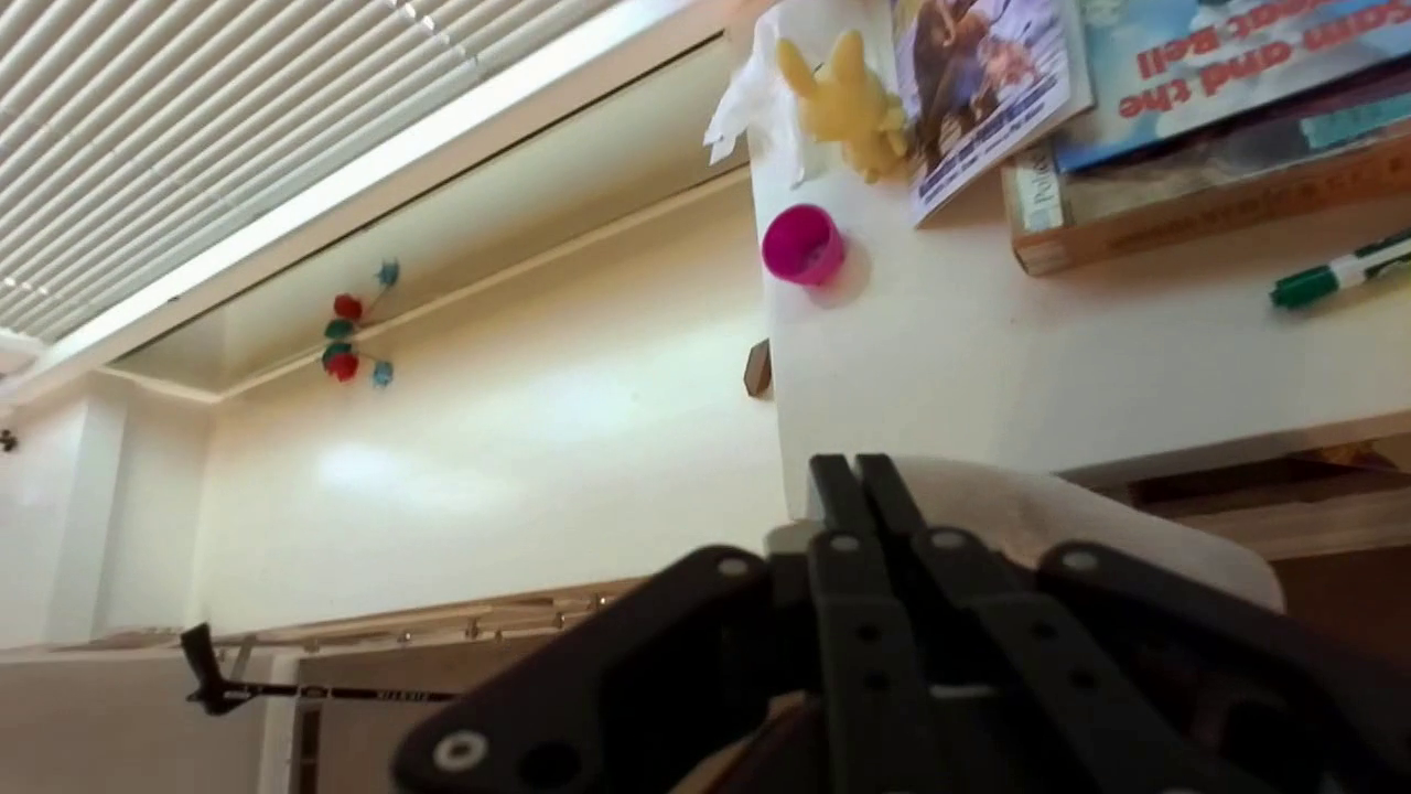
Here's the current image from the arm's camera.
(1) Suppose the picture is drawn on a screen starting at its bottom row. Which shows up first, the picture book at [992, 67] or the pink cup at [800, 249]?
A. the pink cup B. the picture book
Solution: A
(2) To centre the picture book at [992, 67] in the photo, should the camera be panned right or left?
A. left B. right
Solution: B
